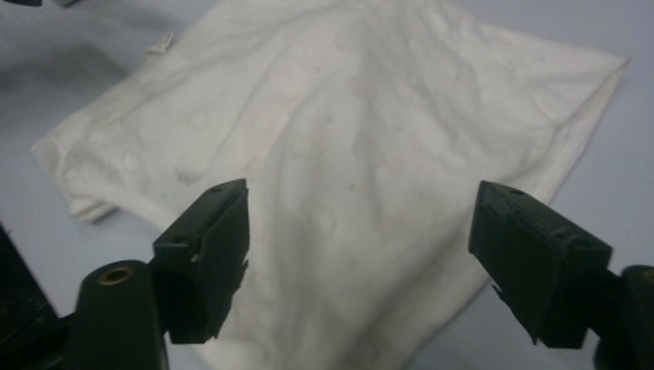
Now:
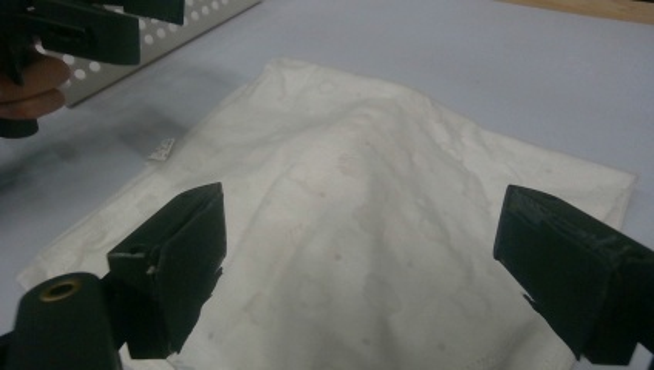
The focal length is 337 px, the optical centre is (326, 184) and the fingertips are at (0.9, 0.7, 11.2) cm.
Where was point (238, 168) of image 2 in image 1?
[236, 53]
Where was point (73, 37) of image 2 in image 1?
out of view
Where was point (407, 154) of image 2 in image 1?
[404, 41]
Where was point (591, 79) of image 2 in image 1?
out of view
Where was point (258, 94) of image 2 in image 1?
out of view
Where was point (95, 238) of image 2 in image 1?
[100, 116]
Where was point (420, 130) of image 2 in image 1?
[418, 19]
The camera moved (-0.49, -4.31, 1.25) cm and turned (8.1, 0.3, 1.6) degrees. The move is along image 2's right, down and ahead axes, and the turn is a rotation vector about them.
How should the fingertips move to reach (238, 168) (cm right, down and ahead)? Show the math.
Match in image 1: (236, 53)
Lens distortion: small
With the camera's turn undone = (236, 53) rotated by (-8.1, -0.3, -1.6) degrees = (235, 108)
Shift in y = 108 - 168 = -60 px
Pixels from centre = 108 - 184 = -76 px
Depth = (focal length · move down - pixels from centre · move ahead) / shift = (337 · (-4.31) - (-76) · 1.25) / (-60) = (-1452.47 - (-95)) / (-60) = -1357.47 / (-60) = 22.6 cm
Right of the camera = (x - centre x) · depth / focal length = (238 - 326) · 22.6 / 337 = -5.9 cm
Down from the camera = (y - centre y) · depth / focal length = (168 - 184) · 22.6 / 337 = -1.1 cm
From the fingertips = (right, down, depth) - fingertips = (-5.9, -1.1, 22.6) - (0.9, 0.7, 11.2) = (-6.8, -1.8, 11.4) cm
Is that point where the fingertips would close? no
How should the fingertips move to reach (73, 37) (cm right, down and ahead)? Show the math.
Match in image 1: out of view, so can't triangulate
Estimated depth ≈ 19.3 cm
Right of the camera ≈ -14.7 cm
Down from the camera ≈ -8.5 cm
From the fingertips = (right, down, depth) - fingertips = (-14.7, -8.5, 19.3) - (0.9, 0.7, 11.2) = (-15.6, -9.2, 8.1) cm
Is that point where the fingertips would close? no
